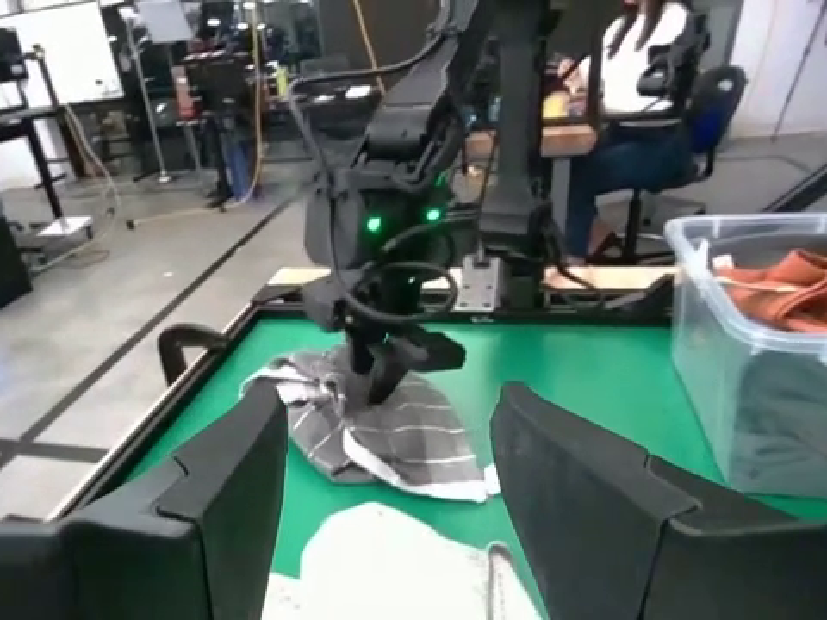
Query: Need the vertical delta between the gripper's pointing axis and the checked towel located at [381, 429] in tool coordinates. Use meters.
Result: 0.227 meters down
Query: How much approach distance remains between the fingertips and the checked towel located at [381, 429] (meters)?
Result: About 0.364 meters
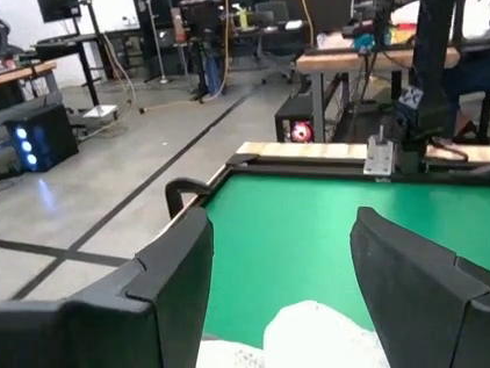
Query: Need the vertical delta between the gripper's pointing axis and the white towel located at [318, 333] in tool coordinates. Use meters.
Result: 0.215 meters down
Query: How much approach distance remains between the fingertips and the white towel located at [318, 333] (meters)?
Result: About 0.178 meters
